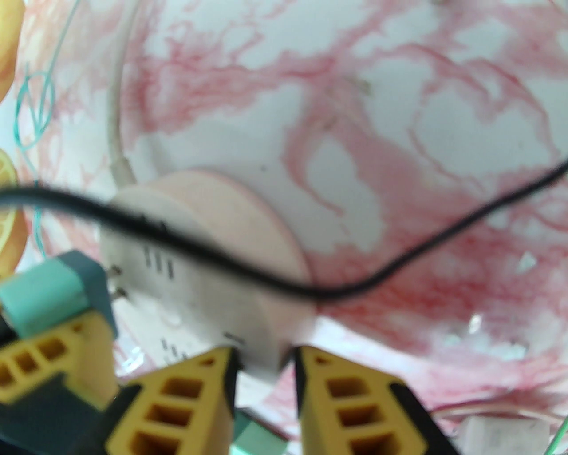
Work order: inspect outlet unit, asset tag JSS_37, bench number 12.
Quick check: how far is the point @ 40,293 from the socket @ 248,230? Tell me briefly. Roughly 7.6 centimeters.
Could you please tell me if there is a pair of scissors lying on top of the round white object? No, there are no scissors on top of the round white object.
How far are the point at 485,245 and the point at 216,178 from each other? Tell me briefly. Estimated: 9.1 centimeters.
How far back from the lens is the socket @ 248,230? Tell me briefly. Close to 8.7 centimeters.
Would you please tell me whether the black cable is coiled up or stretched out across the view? The black cable is stretched out across the view in a loose curve.
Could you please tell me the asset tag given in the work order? The asset tag in the work order is JSS_37.
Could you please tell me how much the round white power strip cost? Can't tell from the photo.
